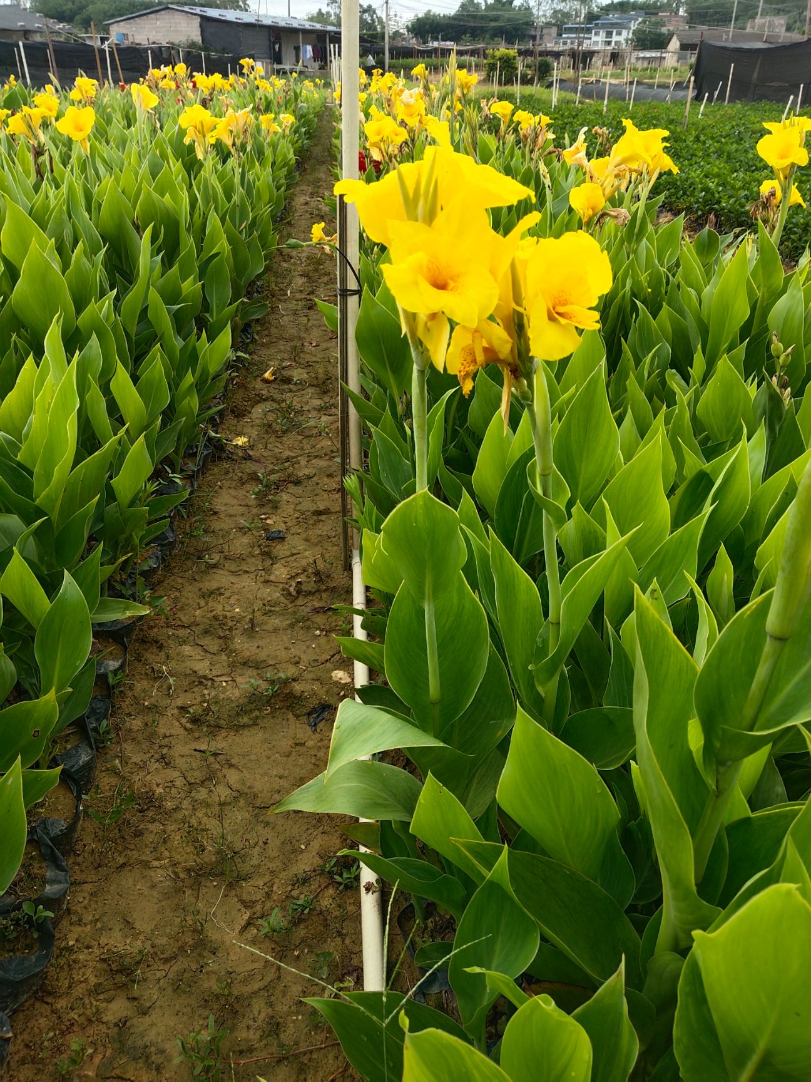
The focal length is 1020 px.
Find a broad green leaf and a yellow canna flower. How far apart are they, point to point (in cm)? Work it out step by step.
Broad green leaf: at (669, 771), depth: about 77.0 cm
Yellow canna flower: at (430, 194), depth: about 71.3 cm
Gap across the image: about 45.2 cm
Depth gap = 77.0 - 71.3 = 5.7 cm
Total distance = sqrt(gap across the image^2 + depth gap^2) = sqrt(45.2^2 + 5.7^2) = 45.6 cm
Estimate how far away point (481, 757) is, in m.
1.026
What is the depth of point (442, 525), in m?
0.852
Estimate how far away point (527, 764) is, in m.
0.792
